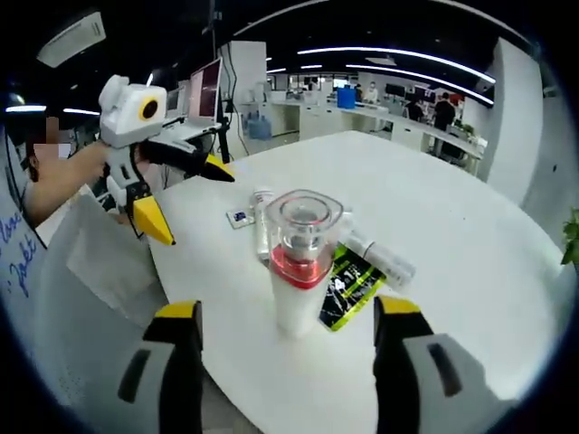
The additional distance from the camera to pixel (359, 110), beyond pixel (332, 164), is 1663 mm.
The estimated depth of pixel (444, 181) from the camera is 520 mm.
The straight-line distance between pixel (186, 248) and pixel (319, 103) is 2951 mm.
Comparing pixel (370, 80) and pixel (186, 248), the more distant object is pixel (370, 80).
